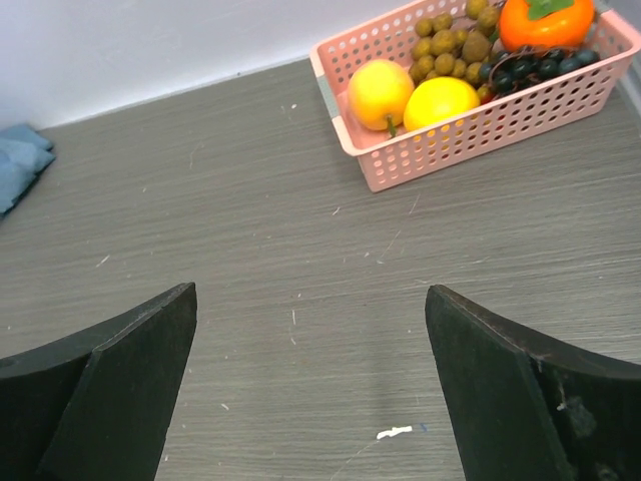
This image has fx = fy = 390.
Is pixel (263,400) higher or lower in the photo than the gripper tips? Lower.
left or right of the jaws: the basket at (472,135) Right.
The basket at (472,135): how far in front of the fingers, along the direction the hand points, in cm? 27.9 centimetres.
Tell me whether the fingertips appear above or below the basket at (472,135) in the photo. Below.
